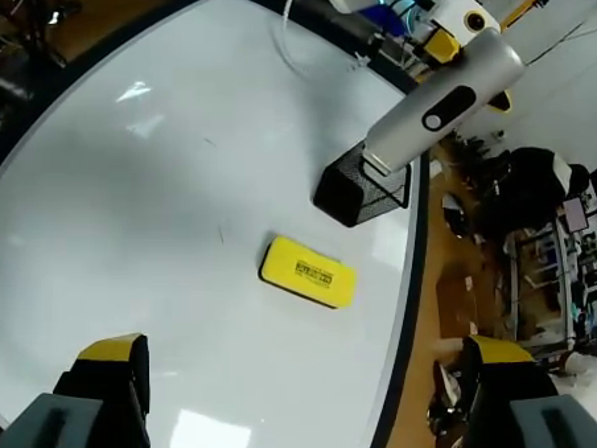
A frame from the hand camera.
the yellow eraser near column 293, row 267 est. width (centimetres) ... 4.9
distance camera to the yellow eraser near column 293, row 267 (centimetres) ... 29.7
